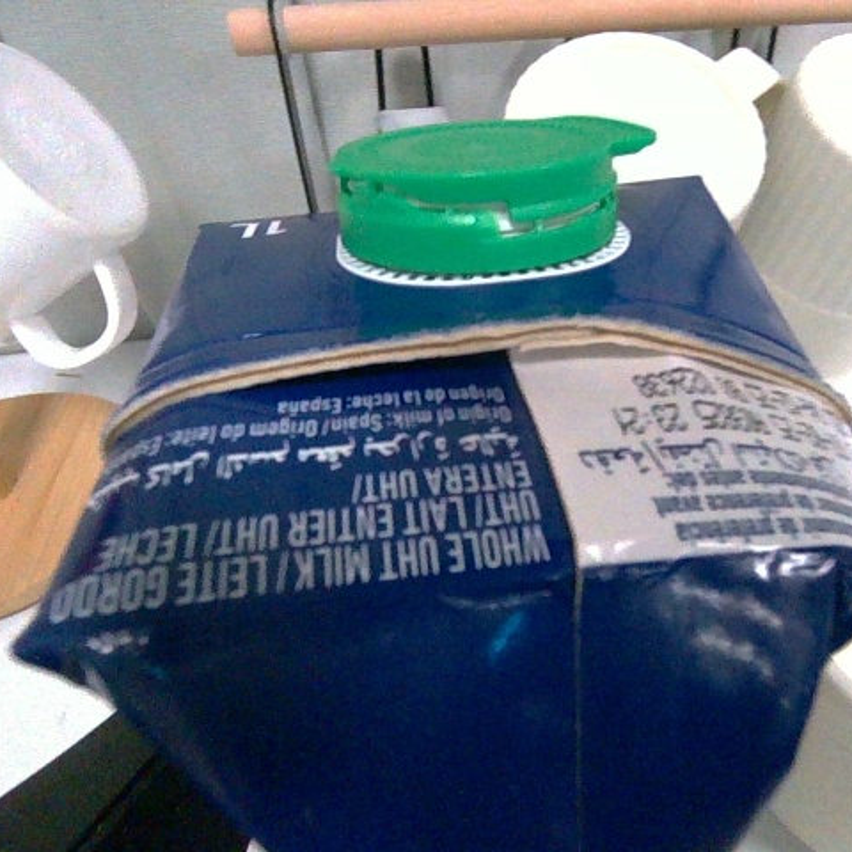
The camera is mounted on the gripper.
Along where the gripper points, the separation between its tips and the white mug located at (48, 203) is 0.120 m.
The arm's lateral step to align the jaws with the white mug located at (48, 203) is 0.137 m left.
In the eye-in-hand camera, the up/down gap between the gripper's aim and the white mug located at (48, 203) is 0.029 m up.
